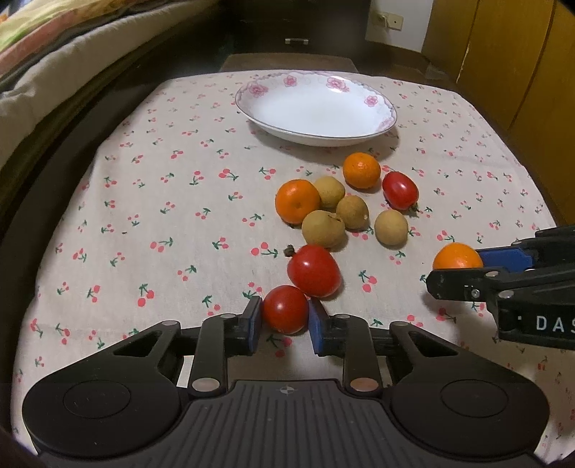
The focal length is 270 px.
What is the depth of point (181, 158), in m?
0.25
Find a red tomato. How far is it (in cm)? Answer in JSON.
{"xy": [284, 302], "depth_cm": 14.3}
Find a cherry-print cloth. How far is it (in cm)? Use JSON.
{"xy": [170, 226], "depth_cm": 20.4}
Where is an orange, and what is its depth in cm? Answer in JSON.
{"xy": [362, 171], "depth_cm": 22.0}
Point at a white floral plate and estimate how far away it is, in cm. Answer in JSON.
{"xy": [306, 108], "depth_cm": 30.9}
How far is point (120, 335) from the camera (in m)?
0.15
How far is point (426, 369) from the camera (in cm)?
6.2
